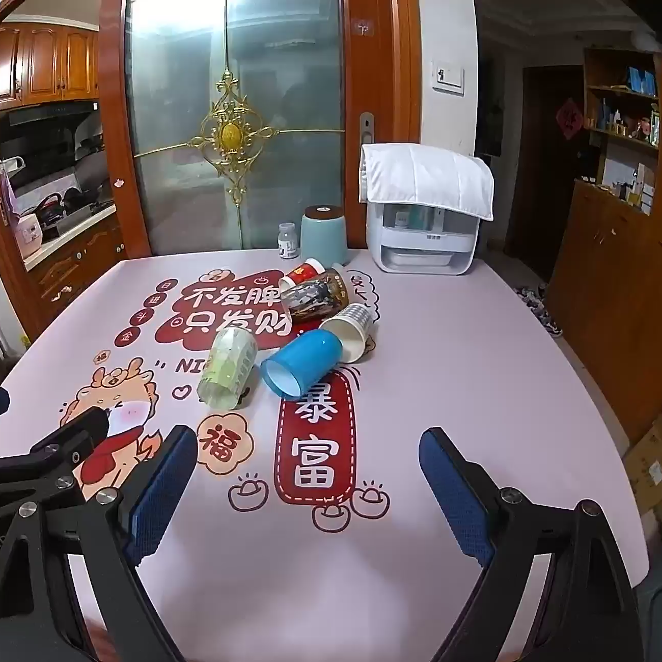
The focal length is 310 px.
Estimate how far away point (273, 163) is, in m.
0.73
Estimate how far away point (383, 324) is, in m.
0.55
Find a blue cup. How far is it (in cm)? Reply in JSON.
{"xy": [298, 364], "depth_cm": 38.6}
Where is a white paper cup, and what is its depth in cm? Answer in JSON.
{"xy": [352, 325], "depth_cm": 44.5}
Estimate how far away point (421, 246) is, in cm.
64.1
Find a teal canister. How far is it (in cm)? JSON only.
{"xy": [324, 242], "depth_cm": 67.6}
